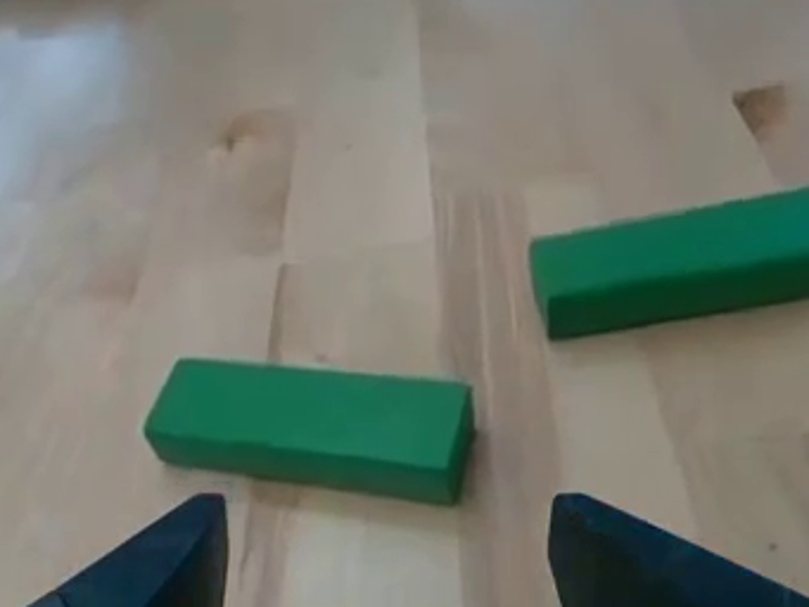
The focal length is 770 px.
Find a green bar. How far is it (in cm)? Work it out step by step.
Pixel: (288, 423)
Edges: (158, 401), (468, 446)
Apparent size = sqrt((468 - 158)**2 + (446 - 401)**2) = 313 px
Actual size ~ 7.6 cm
Depth = focal length * actual size / apparent size = 770 * 7.6 / 313 = 18.7 cm
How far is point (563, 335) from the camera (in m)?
0.188
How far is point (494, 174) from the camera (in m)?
0.240
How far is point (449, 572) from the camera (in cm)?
15.7
